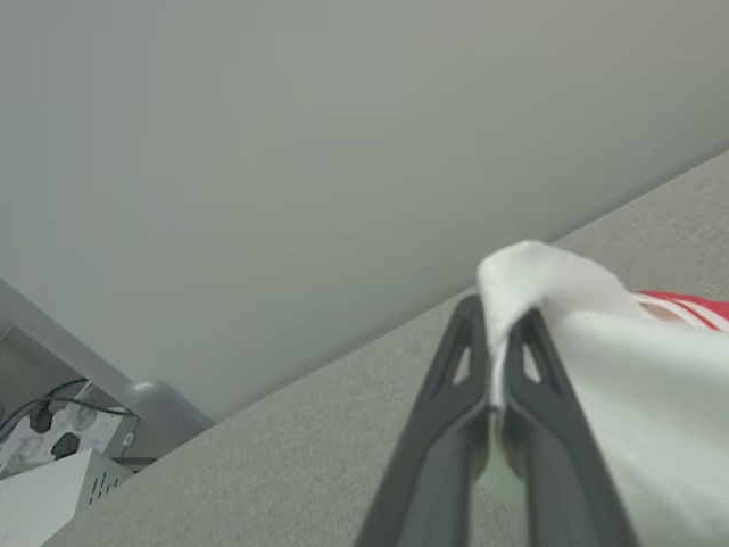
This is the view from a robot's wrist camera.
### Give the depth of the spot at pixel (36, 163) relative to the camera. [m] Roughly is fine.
0.48 meters

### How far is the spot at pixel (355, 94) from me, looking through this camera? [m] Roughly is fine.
0.49 meters

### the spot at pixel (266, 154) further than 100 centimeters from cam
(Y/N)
N

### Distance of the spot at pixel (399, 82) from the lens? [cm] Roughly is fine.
49 centimeters

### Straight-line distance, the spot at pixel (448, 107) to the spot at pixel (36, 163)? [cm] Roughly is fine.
34 centimeters

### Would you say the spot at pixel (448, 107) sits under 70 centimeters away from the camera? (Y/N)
Y

